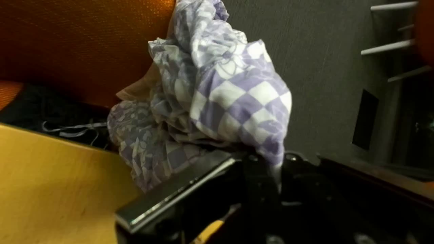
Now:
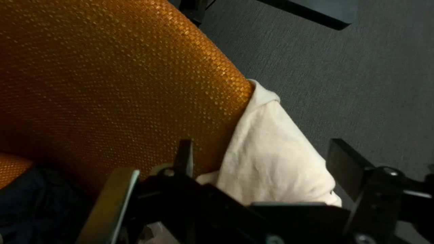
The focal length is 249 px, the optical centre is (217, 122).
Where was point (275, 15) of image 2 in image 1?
out of view
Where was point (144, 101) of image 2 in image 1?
[108, 17]
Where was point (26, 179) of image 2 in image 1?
[26, 94]
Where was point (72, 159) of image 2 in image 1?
[60, 70]
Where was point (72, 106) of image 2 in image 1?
[56, 28]
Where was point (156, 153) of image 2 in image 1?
[124, 52]
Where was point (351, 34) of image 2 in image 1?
out of view
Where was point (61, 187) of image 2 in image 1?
[55, 96]
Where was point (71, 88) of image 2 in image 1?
[53, 15]
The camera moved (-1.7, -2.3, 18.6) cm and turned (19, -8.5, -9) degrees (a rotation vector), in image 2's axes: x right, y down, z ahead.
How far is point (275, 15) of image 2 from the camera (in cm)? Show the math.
In image 1: out of view, so can't triangulate
Estimated depth ~ 129.9 cm
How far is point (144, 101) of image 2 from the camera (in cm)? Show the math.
In image 1: (108, 17)
Lens distortion: small
Corrected for the turn = (108, 17) rotated by (-19, 8.5, 9) degrees = (166, 97)
Disparity in x = 166 - 144 = 22 px
Pixels from centre = 166 - 217 = -51 px
Depth = (focal length * move right - pixels from centre * move ahead) / disparity = (249 * (-1.7) - (-51) * 18.6) / 22 = (-423.3 - (-948.6)) / 22 = 525.3 / 22 = 23.9 cm
